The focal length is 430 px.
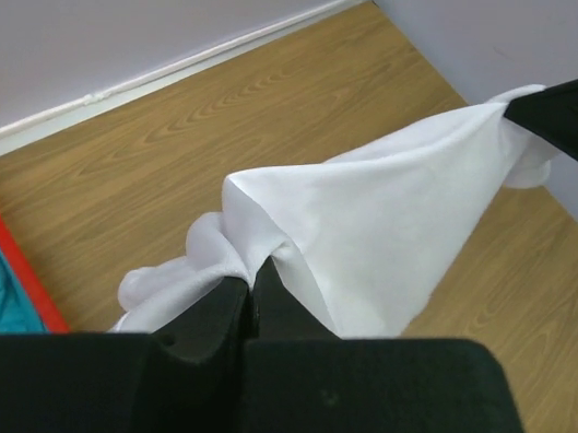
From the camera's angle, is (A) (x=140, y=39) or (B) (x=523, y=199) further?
(B) (x=523, y=199)

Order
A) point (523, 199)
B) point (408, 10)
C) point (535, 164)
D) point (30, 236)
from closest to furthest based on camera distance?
point (535, 164), point (30, 236), point (523, 199), point (408, 10)

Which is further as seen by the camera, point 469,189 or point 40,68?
point 40,68

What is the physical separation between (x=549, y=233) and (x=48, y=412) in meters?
0.766

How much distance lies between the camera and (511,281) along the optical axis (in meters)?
0.618

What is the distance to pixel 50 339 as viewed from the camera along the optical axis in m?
0.033

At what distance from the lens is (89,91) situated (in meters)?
0.550

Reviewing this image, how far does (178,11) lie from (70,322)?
39.7 cm

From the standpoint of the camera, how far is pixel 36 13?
1.359 ft

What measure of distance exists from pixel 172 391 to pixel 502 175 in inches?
11.14

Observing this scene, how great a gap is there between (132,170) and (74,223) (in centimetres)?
9.5

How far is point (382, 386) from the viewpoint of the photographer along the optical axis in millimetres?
31

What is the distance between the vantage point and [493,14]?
66.9cm

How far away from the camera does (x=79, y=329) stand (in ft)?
1.468

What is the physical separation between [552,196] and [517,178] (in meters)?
0.481

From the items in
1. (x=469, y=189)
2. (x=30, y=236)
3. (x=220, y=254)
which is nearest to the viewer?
(x=220, y=254)

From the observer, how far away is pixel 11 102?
48.6 centimetres

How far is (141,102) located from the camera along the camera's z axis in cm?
57.0

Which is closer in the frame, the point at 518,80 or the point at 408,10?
the point at 518,80

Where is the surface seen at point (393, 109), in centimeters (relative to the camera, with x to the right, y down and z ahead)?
(16.7, -17.0, 68.4)

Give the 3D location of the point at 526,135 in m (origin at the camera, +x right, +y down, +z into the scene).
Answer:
(0.153, -0.053, 0.278)

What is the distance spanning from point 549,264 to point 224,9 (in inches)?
23.71

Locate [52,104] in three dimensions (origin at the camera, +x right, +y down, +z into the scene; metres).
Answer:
(-0.302, -0.144, 0.530)
